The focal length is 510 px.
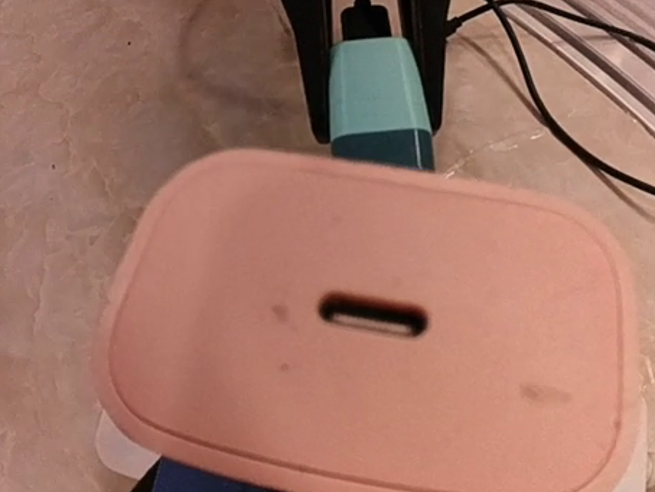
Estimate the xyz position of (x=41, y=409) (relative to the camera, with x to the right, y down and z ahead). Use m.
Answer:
(-0.112, 0.065, 0.172)

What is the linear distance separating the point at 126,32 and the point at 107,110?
7.0 cm

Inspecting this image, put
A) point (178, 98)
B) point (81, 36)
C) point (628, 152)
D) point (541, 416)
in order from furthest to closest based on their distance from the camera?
point (81, 36) > point (178, 98) > point (628, 152) > point (541, 416)

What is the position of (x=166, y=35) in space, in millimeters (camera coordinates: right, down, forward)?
(-96, -123, 273)

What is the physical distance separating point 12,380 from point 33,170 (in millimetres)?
111

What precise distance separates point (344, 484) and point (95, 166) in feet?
0.73

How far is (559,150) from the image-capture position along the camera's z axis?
0.20 m

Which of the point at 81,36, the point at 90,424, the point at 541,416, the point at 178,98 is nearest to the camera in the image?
the point at 541,416

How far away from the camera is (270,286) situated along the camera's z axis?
0.178 feet

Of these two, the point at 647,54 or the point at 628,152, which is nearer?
the point at 628,152

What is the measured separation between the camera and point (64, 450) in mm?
163

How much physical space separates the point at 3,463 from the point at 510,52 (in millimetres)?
298

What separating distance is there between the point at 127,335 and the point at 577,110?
0.736ft

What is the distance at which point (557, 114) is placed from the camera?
0.699ft

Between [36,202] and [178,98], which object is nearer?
[36,202]

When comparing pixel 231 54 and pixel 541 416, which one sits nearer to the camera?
pixel 541 416

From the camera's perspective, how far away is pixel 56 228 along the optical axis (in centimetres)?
21.3

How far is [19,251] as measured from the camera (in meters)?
0.21

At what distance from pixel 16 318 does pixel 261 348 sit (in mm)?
191

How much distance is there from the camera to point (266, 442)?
4.8 cm

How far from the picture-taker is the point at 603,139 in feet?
0.67

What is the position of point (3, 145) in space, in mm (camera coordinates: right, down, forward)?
(-185, -55, 246)

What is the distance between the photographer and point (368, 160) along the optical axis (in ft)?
0.41
